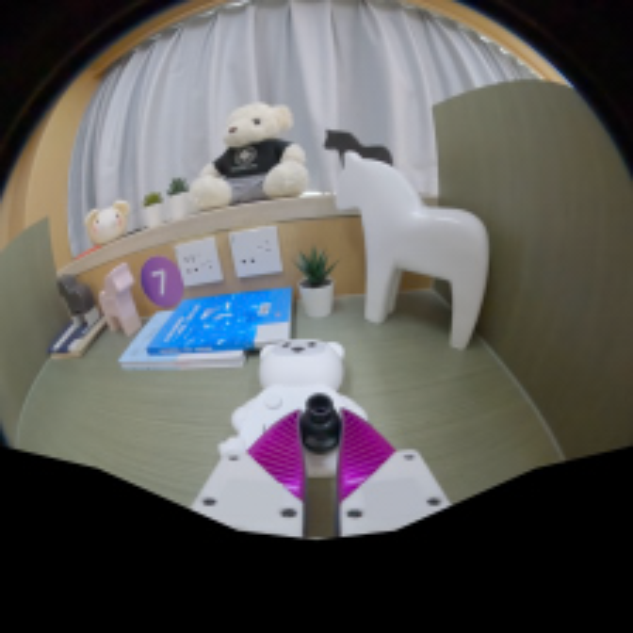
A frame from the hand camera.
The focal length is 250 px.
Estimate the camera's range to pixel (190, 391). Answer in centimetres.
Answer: Close to 28.0 cm.
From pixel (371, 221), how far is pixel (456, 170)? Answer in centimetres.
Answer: They're about 19.0 cm apart.
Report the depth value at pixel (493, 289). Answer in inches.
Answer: That's 11.2 in.
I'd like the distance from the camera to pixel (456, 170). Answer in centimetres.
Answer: Pixel (456, 170) sits about 30.5 cm away.
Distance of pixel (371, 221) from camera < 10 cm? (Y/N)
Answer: N
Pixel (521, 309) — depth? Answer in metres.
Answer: I'd estimate 0.226 m.
